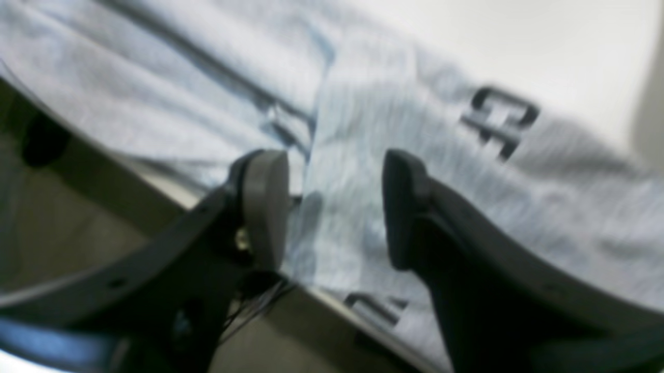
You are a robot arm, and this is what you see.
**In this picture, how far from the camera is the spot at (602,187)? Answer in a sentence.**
The spot at (602,187) sits 17.0 centimeters from the camera.

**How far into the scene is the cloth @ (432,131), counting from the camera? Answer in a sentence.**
The depth of the cloth @ (432,131) is 16.3 centimeters.

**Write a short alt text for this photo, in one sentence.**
A blurry wrist-camera view of dark gripper fingers above a crumpled grey-blue cloth with dark markings, near the edge of a pale surface.

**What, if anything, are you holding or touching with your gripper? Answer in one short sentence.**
I'm not gripping anything, though my open fingers are over or against a grey-blue cloth.

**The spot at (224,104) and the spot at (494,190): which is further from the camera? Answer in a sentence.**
Seen from the camera, of the spot at (224,104) and the spot at (494,190) the further one is the spot at (224,104).

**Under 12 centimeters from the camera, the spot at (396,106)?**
No

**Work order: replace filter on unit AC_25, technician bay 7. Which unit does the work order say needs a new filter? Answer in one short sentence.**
The work order says unit AC_25 needs a new filter.

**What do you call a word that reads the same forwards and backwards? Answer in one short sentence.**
A word that reads the same in both directions is called a palindrome.

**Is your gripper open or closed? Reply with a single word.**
Open

